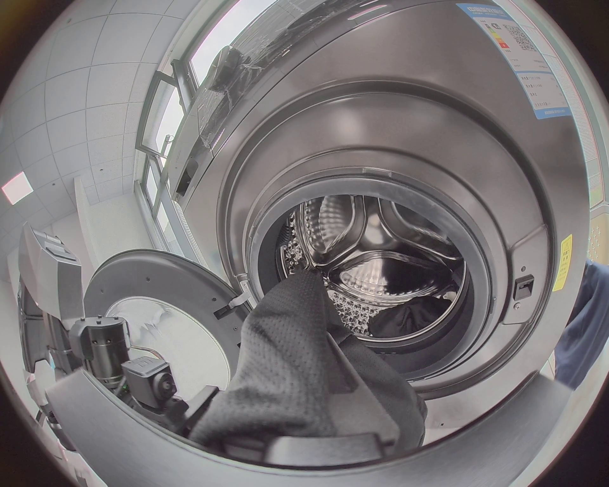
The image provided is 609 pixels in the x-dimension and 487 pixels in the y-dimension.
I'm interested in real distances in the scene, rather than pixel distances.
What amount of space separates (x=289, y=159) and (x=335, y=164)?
4.8cm

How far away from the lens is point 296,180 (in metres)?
0.155

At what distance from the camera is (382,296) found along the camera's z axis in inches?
19.25

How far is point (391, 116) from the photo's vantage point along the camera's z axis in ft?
0.305

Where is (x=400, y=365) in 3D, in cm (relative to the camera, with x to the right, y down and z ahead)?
(15.3, 19.6, 20.0)

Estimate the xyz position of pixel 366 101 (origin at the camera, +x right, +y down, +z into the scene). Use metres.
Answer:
(0.046, -0.106, 0.095)

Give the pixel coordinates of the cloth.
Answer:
[298,368]

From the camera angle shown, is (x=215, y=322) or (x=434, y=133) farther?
(x=215, y=322)

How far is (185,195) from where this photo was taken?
278 millimetres

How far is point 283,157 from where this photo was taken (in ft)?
0.506

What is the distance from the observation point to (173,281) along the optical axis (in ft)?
0.761

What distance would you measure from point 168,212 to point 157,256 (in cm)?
258.2

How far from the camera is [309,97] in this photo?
0.358 feet

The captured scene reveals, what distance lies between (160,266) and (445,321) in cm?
46.7

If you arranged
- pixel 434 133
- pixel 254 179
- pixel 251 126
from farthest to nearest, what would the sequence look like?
pixel 254 179 → pixel 251 126 → pixel 434 133

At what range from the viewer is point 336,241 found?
489 mm

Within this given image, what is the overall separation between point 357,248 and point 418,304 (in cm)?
21.7

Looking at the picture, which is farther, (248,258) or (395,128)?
(248,258)
